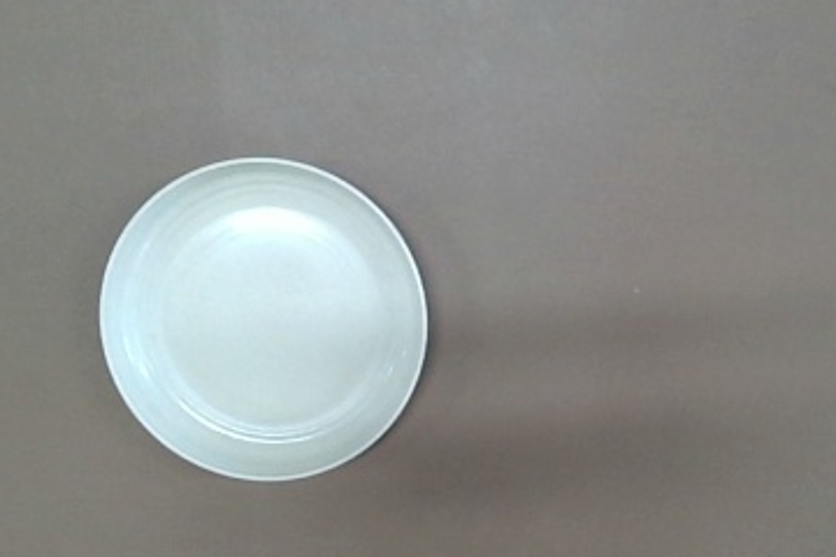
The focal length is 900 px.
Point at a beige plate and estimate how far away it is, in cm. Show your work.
Position in the image: (265, 321)
Opposite edges: (101, 320), (428, 320)
Span in pixels = 428 − 101 = 327 px
Physical span ≈ 19.9 cm
Depth = focal length × physical span ÷ span in pixels = 900 × 19.9 ÷ 327 = 54.8 cm
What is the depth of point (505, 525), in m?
0.58
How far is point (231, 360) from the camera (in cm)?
56.7
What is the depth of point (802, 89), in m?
0.54
